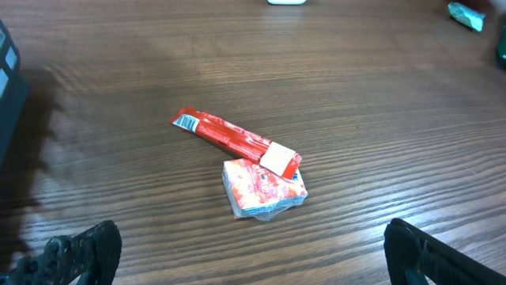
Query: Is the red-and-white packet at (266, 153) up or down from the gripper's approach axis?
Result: down
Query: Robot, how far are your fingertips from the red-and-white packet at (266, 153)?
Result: 159 mm
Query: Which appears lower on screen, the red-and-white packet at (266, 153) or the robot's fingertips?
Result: the robot's fingertips
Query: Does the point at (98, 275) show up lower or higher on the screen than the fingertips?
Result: lower
